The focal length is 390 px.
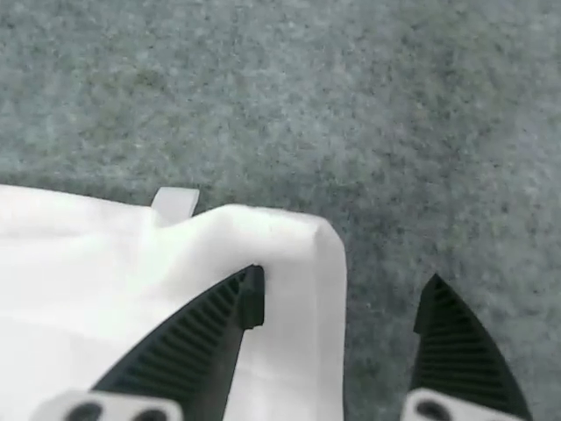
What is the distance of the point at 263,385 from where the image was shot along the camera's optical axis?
0.442ft

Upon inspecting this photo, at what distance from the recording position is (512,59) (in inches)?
6.20

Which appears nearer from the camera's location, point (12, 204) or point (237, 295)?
point (237, 295)

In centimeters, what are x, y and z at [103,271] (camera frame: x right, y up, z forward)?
(-6.5, -2.1, 14.0)

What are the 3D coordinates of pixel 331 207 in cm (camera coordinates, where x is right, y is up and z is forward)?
(1.6, 0.1, 14.4)

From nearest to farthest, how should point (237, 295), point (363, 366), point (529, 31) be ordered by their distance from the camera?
1. point (237, 295)
2. point (363, 366)
3. point (529, 31)

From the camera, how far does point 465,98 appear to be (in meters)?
0.153

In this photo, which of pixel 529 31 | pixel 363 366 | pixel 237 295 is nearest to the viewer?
pixel 237 295

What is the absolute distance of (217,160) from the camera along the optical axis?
14.5cm

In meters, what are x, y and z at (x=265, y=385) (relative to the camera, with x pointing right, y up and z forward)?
(-0.008, -0.059, 0.135)

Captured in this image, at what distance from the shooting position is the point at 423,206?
0.478 ft

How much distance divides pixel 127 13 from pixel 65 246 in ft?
0.294

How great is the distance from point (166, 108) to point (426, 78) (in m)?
0.100

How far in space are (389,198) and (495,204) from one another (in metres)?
0.040

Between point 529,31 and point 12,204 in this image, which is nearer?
point 12,204

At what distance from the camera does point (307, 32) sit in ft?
0.506

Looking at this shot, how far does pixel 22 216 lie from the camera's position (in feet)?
0.451

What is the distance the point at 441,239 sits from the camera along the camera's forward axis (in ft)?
0.473

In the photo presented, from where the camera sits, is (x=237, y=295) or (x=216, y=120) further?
(x=216, y=120)

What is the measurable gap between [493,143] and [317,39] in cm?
7.8

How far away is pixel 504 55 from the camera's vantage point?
0.157 meters

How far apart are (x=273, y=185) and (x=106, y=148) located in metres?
0.062

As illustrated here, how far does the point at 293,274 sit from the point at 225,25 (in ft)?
0.322
